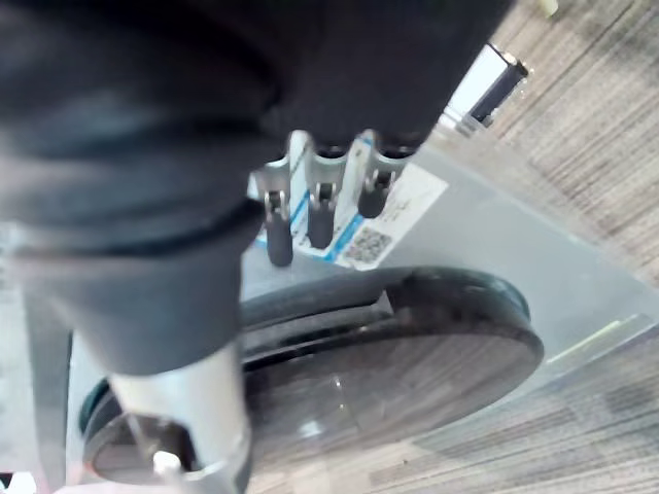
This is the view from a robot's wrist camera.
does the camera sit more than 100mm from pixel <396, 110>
Nope
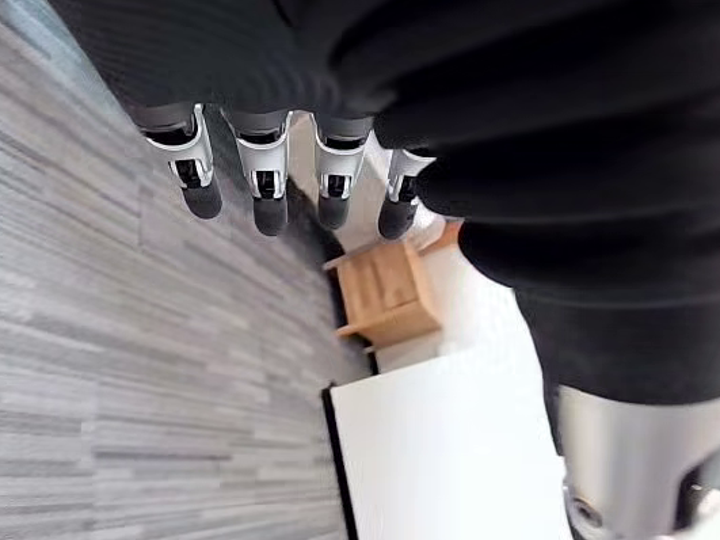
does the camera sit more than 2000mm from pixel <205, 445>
Nope
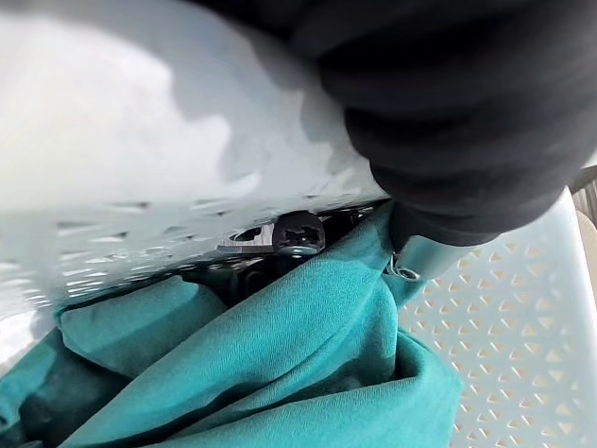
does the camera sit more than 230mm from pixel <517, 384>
Nope
